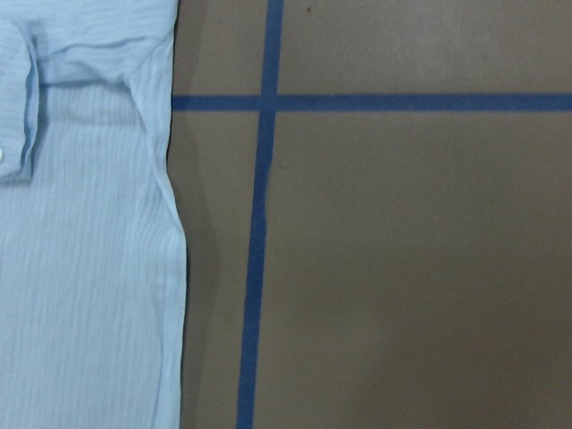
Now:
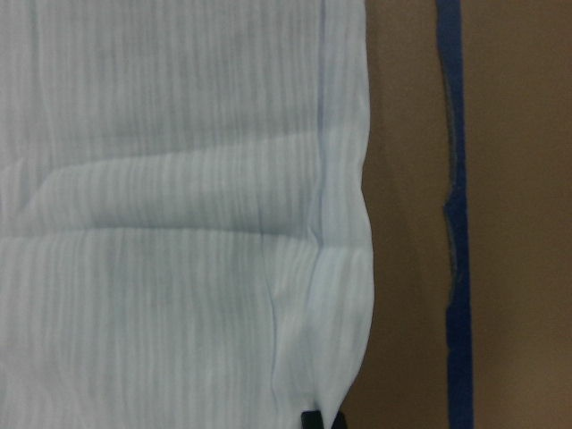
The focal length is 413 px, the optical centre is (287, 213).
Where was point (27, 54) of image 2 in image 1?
out of view
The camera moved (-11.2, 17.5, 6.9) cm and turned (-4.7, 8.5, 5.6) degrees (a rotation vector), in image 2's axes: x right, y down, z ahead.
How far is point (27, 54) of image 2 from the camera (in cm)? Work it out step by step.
Match in image 1: out of view, so can't triangulate
Estimated depth ~ 16.9 cm
